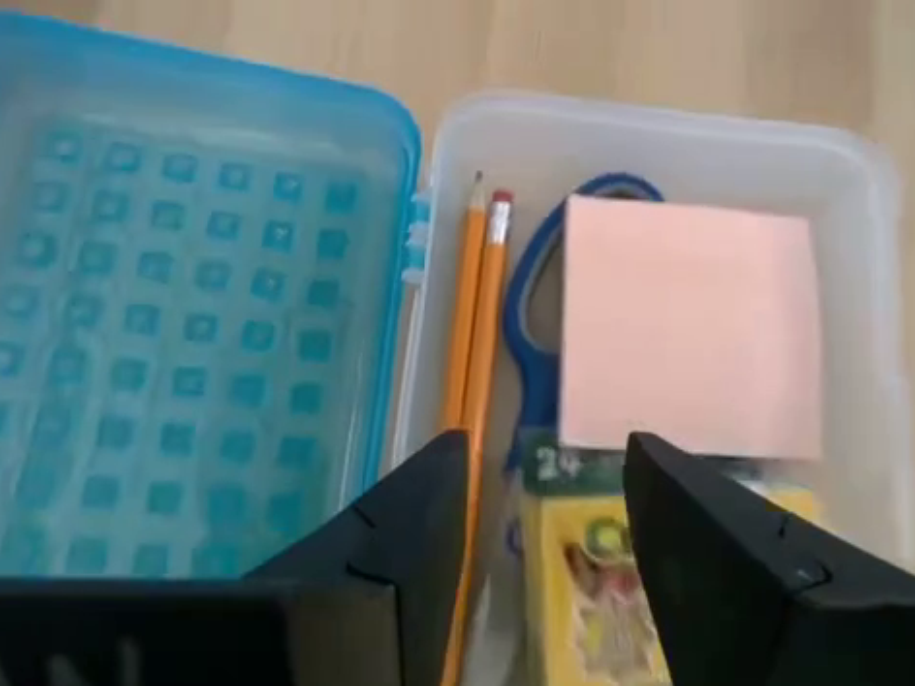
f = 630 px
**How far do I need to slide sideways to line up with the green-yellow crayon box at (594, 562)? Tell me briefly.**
From here, 1.4 centimetres right.

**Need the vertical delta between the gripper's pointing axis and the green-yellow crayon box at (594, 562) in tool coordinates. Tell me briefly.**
Move 4.2 centimetres down.

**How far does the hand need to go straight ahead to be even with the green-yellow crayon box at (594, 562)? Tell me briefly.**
The green-yellow crayon box at (594, 562) is 2.7 centimetres ahead.

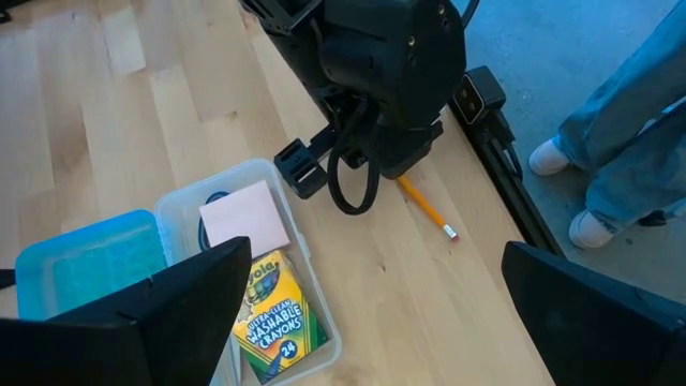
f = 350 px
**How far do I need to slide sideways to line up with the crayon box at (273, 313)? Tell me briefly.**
From here, 7.7 centimetres left.

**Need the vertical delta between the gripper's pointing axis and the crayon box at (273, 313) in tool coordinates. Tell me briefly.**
Move 15.4 centimetres down.

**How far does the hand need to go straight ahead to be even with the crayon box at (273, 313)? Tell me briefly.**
The crayon box at (273, 313) is 16.5 centimetres ahead.

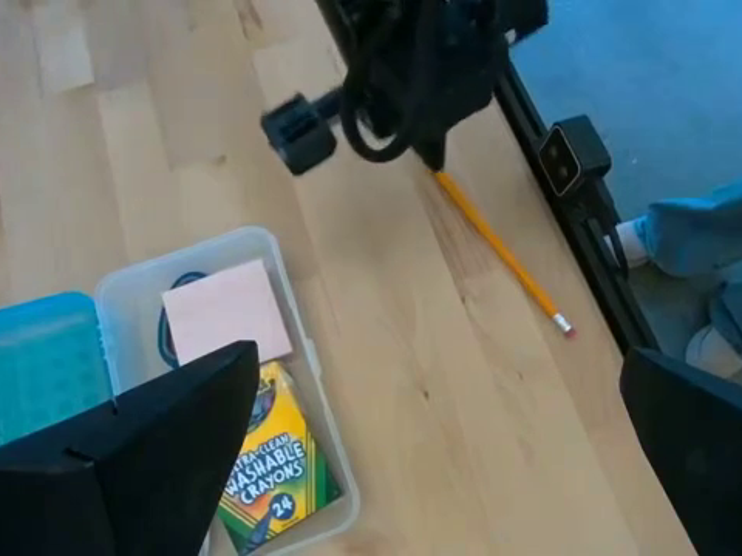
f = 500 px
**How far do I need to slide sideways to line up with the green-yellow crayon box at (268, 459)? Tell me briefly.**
From here, 9.0 centimetres left.

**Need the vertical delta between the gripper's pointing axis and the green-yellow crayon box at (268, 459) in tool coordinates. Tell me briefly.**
Move 15.5 centimetres down.

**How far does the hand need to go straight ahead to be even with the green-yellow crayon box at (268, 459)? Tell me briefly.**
The green-yellow crayon box at (268, 459) is 15.9 centimetres ahead.

